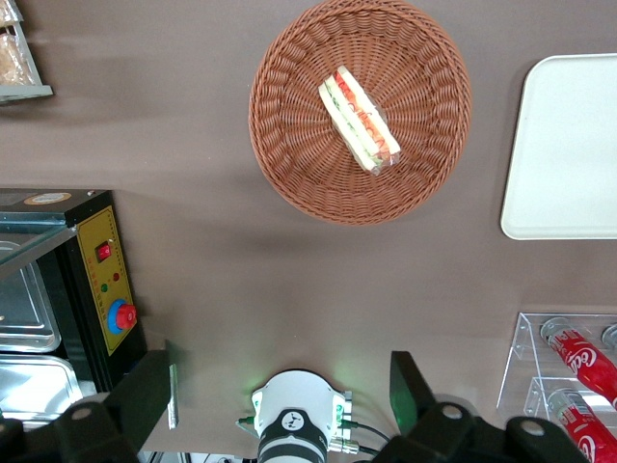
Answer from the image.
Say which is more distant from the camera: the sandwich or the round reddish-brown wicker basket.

the round reddish-brown wicker basket

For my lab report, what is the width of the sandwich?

5.2 centimeters

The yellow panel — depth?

60.1 centimeters

